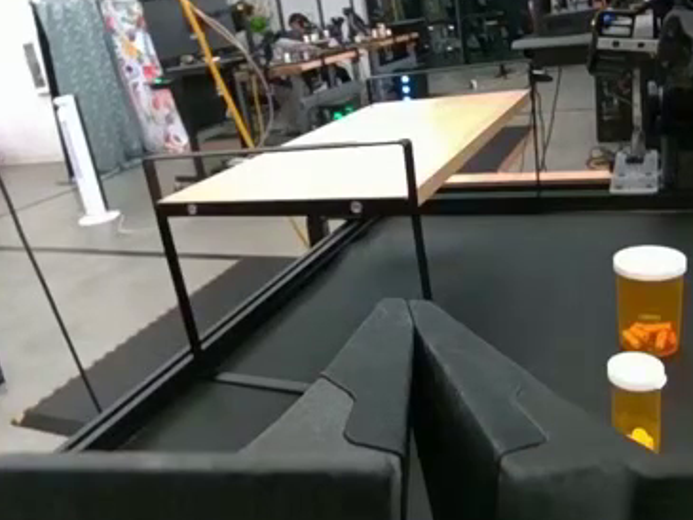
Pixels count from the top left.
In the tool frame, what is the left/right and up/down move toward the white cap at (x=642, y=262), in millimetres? Move the gripper 189 millimetres to the right and 108 millimetres down.
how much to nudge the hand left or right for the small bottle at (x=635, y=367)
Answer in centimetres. 13.7 centimetres to the right, roughly.
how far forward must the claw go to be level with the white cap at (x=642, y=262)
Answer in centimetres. Estimated 28.7 centimetres.
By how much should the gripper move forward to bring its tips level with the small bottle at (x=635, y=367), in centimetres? The small bottle at (x=635, y=367): 17.6 centimetres.
